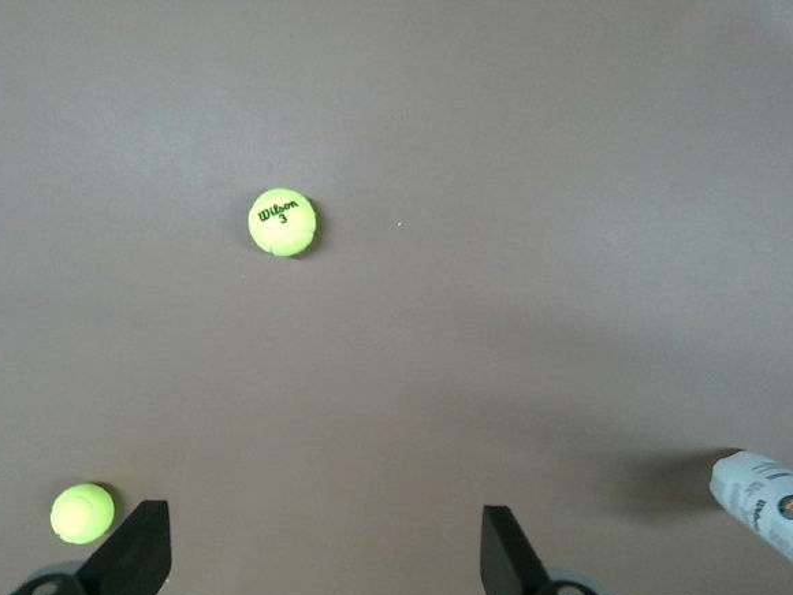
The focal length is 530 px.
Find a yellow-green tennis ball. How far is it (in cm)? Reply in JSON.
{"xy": [280, 215], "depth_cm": 52.2}
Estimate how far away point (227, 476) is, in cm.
64.1
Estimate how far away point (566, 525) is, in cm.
63.0
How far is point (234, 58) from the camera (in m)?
0.556
